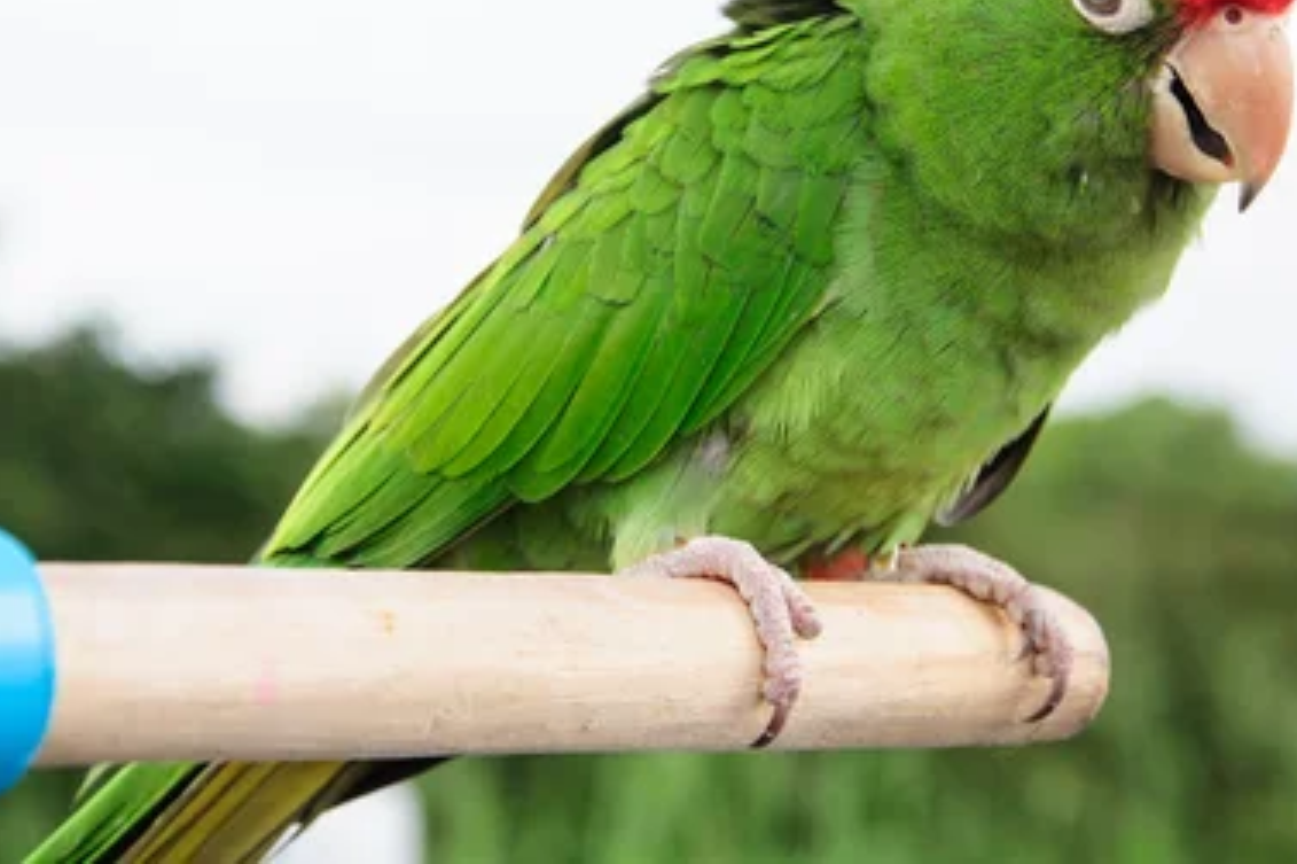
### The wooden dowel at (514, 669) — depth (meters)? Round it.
0.61 meters

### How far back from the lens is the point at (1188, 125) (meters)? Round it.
0.77 meters

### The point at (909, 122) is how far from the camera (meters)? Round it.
0.79 meters

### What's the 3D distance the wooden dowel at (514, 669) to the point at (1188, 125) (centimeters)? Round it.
23 centimeters

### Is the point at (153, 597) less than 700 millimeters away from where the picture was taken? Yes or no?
yes

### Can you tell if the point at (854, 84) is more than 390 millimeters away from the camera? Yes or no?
yes

